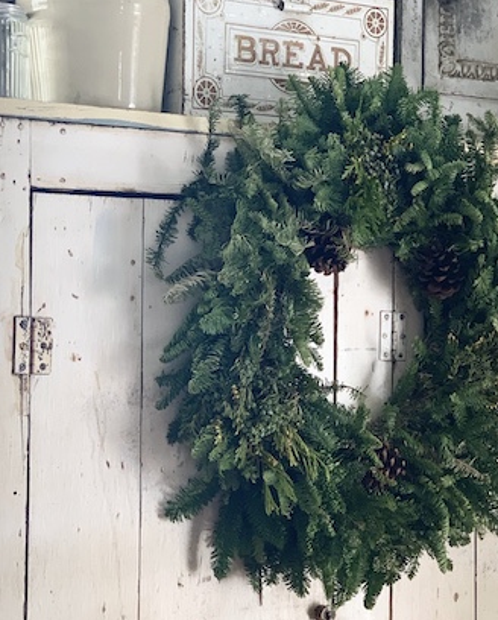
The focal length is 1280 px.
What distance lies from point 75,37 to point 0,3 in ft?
0.32

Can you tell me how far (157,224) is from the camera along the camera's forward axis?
1.54 meters

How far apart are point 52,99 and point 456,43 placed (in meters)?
0.65

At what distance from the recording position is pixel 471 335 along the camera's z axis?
63.5 inches

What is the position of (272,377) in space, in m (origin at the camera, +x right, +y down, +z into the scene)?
(0.03, 0.08, 1.51)

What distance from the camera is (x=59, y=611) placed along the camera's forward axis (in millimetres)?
1485

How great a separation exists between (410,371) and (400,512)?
0.20 metres

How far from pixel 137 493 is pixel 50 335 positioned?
0.22m

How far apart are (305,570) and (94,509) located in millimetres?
283

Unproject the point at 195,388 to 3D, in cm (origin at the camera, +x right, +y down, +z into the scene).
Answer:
(-6, 9, 149)

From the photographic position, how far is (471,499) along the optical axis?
5.28 ft

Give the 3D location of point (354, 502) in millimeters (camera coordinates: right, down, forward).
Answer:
(126, 230, 1534)

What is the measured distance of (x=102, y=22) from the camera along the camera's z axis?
1553 mm

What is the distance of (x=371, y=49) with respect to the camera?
1791 millimetres

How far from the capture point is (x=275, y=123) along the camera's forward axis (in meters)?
1.65

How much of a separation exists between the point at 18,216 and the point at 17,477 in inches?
11.6

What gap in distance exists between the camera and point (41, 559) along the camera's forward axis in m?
1.47

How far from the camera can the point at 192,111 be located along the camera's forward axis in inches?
64.7

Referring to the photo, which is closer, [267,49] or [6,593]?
[6,593]
